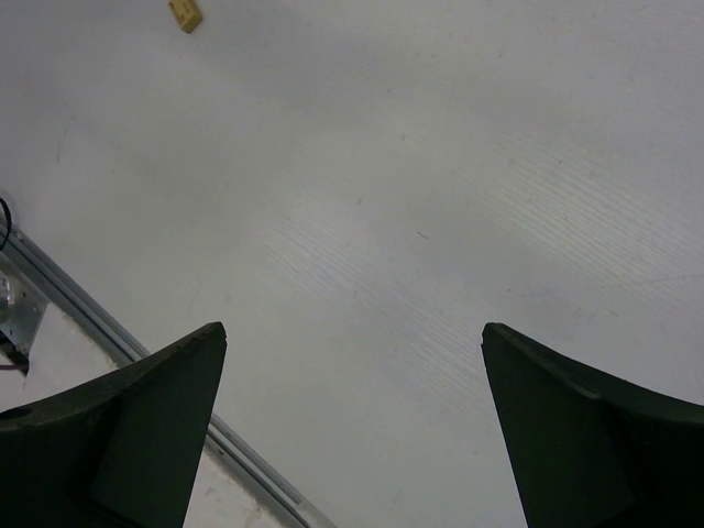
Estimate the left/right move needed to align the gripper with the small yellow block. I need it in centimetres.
16.1 cm to the left
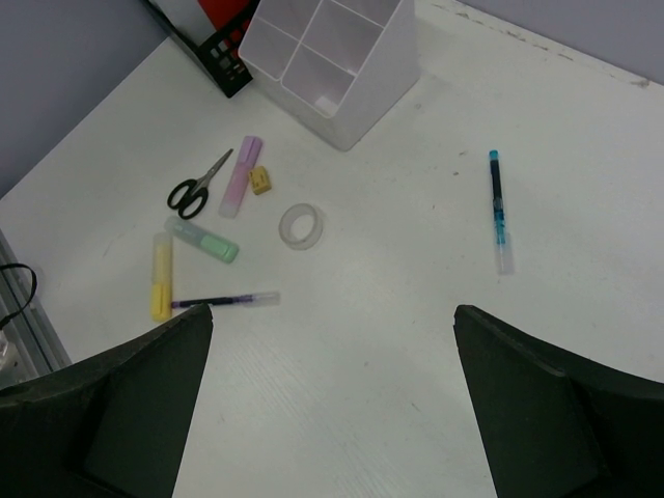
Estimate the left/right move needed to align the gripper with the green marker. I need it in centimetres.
13.7 cm to the left
